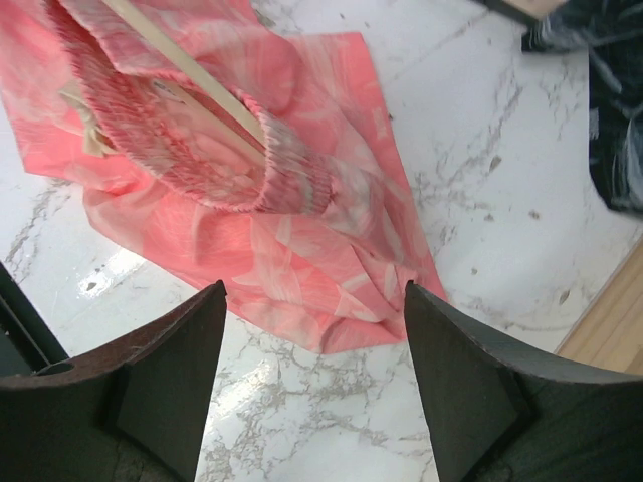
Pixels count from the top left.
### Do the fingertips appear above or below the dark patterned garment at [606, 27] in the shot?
In the shot, the fingertips are below the dark patterned garment at [606, 27].

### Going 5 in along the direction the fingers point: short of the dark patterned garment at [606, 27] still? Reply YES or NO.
YES

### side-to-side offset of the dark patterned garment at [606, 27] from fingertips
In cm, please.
Approximately 21.5 cm right.

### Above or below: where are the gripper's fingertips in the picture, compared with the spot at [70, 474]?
The gripper's fingertips appear above the spot at [70, 474] in the picture.

